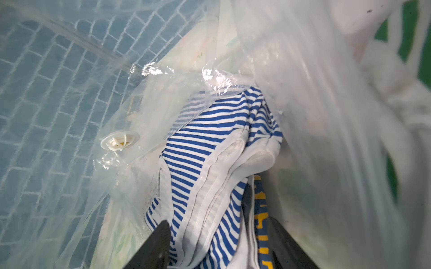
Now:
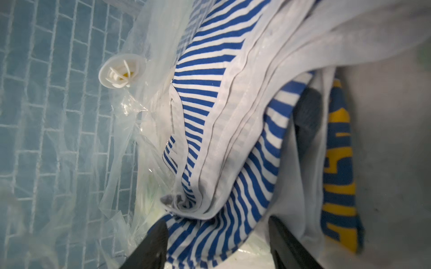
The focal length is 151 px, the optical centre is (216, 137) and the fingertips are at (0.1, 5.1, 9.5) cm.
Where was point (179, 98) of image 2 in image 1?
[167, 169]
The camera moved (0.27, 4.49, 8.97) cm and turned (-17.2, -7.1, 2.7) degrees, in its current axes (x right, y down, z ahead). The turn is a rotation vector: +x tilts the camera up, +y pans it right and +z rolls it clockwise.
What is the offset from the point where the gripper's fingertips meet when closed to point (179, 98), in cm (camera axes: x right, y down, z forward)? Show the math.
Same point in image 1: (167, 169)
Lens distortion: small, but non-square pixels can throw off triangulation
Estimated depth ≈ 18.3 cm
Right of the camera ≈ -4.5 cm
Down from the camera ≈ -4.5 cm
From the fingertips = (right, down, depth) − fingertips = (-4.5, -4.5, 18.3) − (0.1, 5.1, 9.5) = (-4.6, -9.6, 8.8) cm
Between the fingers? no
